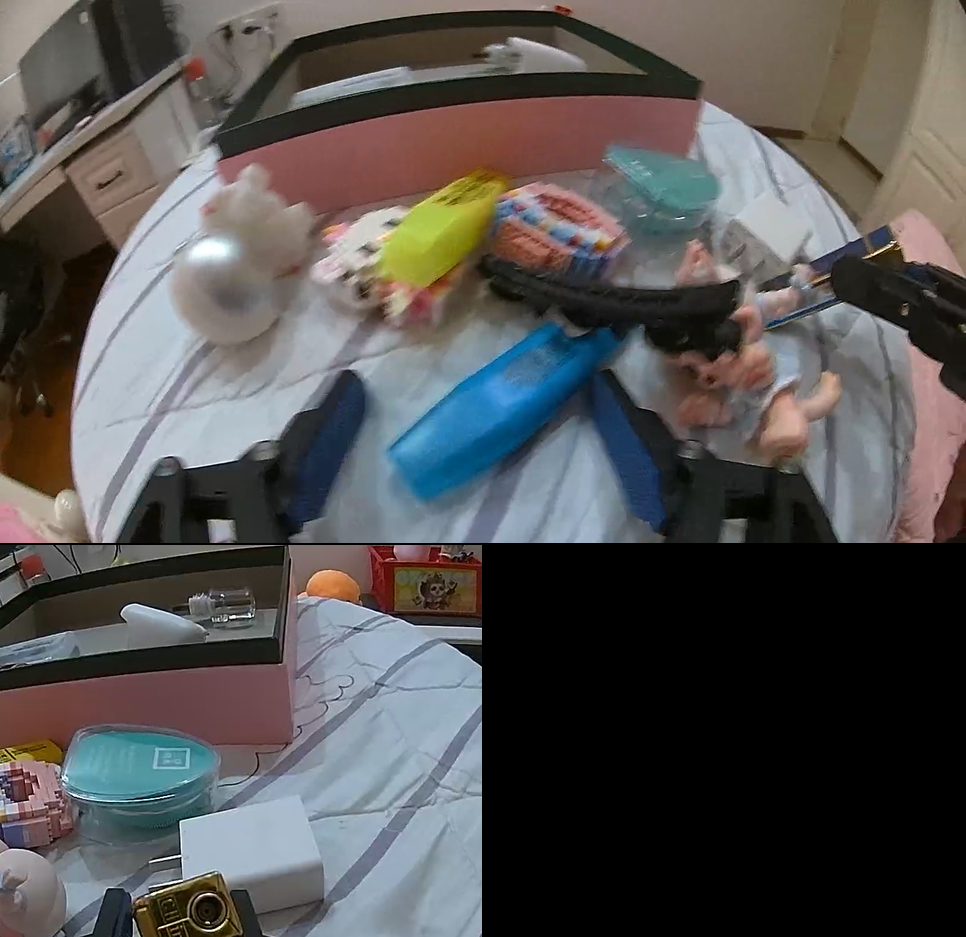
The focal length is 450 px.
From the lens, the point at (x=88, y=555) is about 135.0 cm away.
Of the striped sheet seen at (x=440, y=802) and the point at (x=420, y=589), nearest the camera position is the striped sheet seen at (x=440, y=802).
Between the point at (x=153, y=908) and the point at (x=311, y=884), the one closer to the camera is the point at (x=153, y=908).
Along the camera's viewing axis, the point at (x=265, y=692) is 22.4 cm out.
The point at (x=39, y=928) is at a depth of 13.4 cm.
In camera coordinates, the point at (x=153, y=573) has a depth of 42.1 cm.
